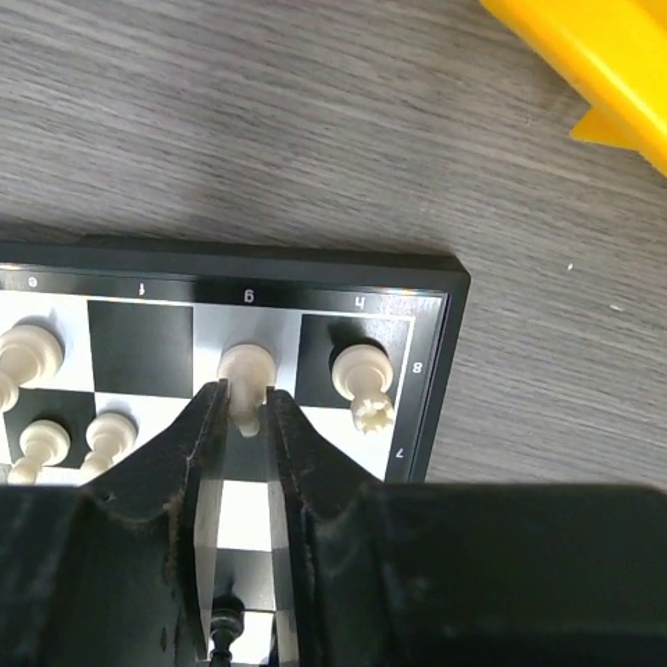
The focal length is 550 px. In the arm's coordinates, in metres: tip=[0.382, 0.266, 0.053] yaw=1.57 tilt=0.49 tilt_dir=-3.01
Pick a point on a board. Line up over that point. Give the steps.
Board: pixel (145, 316)
Going straight down, the gripper lands at: (243, 398)
Error right in the picture ~ -0.030 m
Error up in the picture ~ 0.017 m
Picture right, in the arm's axes = (cos(yaw), sin(yaw)) = (cos(1.57), sin(1.57)) = (0.001, 1.000)
Picture up, in the arm's axes = (-sin(yaw), cos(yaw)) = (-1.000, 0.001)
Move = error right * picture right + error up * picture up = -0.030 * (0.001, 1.000) + 0.017 * (-1.000, 0.001) = (-0.017, -0.030) m
Goal = tip + move = (0.382, 0.266) + (-0.017, -0.030) = (0.365, 0.236) m
Distance to move = sqrt((-0.017)**2 + (-0.030)**2) = 0.034 m
Lined up already (within 0.02 m)? 0.034 >= 0.02, so no
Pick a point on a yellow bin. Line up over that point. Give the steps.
Yellow bin: pixel (627, 52)
Going straight down, the gripper lands at: (243, 398)
Error right in the picture ~ 0.064 m
Error up in the picture ~ 0.083 m
Picture right, in the arm's axes = (cos(yaw), sin(yaw)) = (cos(1.57), sin(1.57)) = (0.001, 1.000)
Picture up, in the arm's axes = (-sin(yaw), cos(yaw)) = (-1.000, 0.001)
Move = error right * picture right + error up * picture up = 0.064 * (0.001, 1.000) + 0.083 * (-1.000, 0.001) = (-0.083, 0.064) m
Goal = tip + move = (0.382, 0.266) + (-0.083, 0.064) = (0.299, 0.330) m
Distance to move = sqrt((-0.083)**2 + 0.064**2) = 0.105 m
Lined up already (within 0.02 m)? 0.105 >= 0.02, so no
